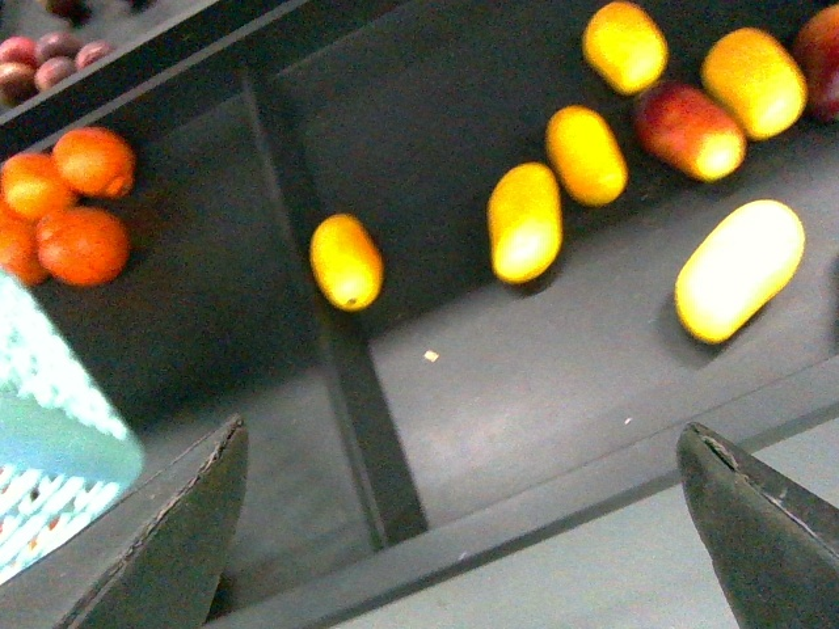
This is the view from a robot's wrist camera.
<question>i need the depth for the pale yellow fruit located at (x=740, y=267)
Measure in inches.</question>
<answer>15.2 in</answer>
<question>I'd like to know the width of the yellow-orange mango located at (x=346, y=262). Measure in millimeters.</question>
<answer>71 mm</answer>
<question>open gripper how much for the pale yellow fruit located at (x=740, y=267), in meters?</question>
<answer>0.067 m</answer>
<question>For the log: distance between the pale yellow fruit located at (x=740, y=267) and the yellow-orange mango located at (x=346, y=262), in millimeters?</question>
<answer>336 mm</answer>
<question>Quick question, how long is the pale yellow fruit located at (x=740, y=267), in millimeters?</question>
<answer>118 mm</answer>
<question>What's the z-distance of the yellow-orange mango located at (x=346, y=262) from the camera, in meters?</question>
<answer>0.513 m</answer>
